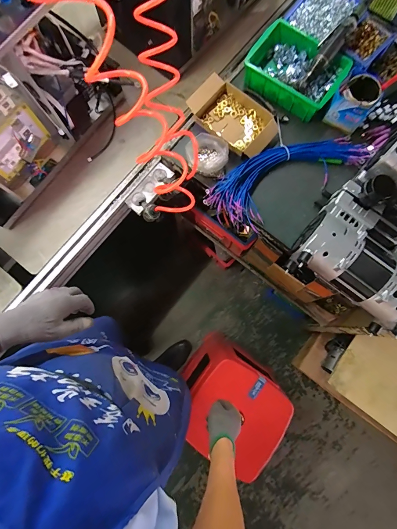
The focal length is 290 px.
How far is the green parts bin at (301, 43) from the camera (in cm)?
83.0
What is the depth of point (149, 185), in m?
0.799
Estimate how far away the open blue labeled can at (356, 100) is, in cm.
76.5
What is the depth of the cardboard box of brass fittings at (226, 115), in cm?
80.9
